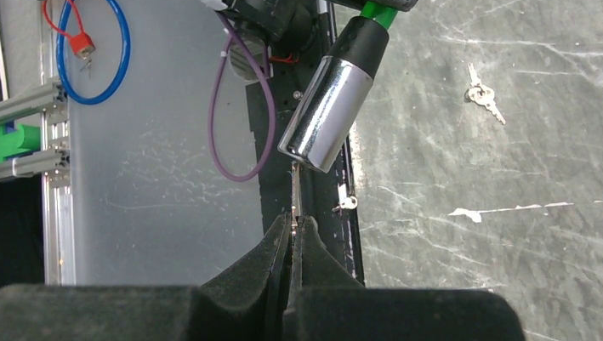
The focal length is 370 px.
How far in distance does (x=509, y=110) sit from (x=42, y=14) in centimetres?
81.7

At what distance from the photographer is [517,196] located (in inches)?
14.60

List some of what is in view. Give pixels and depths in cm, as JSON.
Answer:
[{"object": "key", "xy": [294, 188], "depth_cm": 46.4}]

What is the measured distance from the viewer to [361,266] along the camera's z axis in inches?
17.07

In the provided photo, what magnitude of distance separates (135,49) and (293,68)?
0.30 m

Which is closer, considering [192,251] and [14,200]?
[192,251]

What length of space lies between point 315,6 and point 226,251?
1.123 ft

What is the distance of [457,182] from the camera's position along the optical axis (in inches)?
15.57

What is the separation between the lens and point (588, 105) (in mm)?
351

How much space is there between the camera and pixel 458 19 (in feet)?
1.33

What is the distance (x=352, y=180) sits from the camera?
0.45m

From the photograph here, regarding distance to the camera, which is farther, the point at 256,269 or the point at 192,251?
the point at 192,251

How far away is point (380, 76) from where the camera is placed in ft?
1.44

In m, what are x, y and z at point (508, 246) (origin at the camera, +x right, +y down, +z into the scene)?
(0.212, 0.078, 0.371)

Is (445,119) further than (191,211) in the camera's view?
No

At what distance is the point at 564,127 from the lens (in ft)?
1.17

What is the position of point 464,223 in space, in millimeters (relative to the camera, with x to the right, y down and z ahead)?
(175, 56, 390)

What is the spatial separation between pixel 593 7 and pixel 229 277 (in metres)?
0.45
